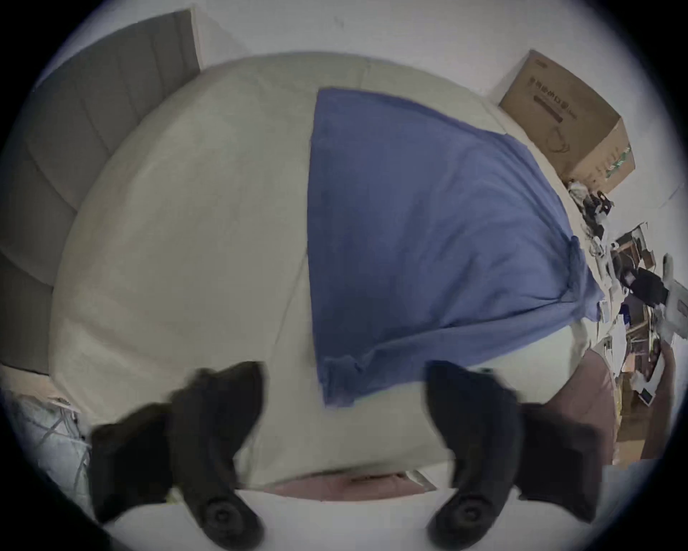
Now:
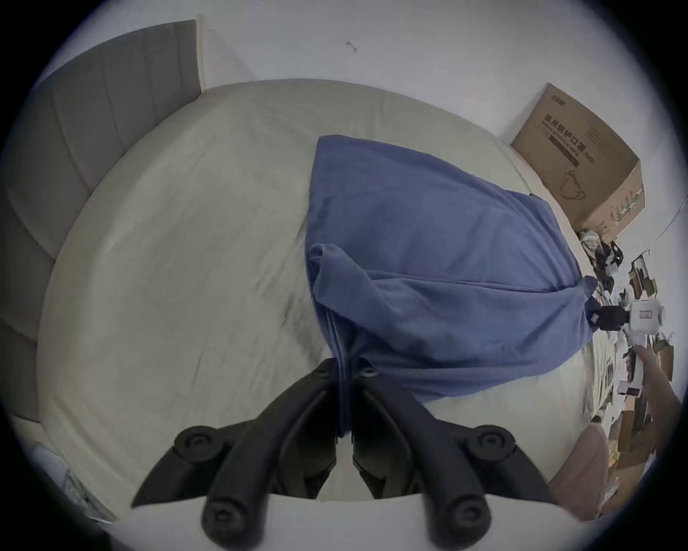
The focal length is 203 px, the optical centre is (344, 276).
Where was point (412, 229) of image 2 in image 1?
[395, 142]
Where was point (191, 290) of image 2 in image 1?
[228, 179]
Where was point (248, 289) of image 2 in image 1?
[275, 172]
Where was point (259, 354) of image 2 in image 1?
[284, 206]
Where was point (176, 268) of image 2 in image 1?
[214, 170]
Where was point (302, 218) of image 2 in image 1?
[311, 135]
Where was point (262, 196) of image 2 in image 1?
[279, 125]
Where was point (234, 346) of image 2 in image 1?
[264, 204]
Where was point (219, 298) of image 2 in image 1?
[252, 179]
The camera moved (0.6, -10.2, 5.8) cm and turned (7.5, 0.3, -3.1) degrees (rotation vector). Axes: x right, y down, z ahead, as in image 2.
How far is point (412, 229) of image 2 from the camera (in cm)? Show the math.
In image 1: (395, 142)
Lens distortion: too large to triangulate
Depth ≈ 21.0 cm
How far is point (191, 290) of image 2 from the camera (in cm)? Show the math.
In image 1: (228, 179)
Lens distortion: too large to triangulate
Depth ≈ 14.3 cm
